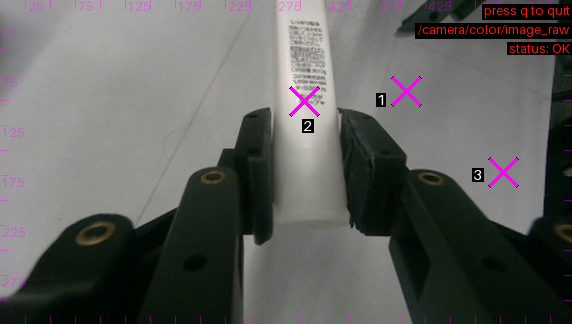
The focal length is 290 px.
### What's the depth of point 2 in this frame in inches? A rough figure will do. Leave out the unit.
3

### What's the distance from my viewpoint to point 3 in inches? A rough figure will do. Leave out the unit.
7

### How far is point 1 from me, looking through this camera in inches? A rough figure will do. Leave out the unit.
7

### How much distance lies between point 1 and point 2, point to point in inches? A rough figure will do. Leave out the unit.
5

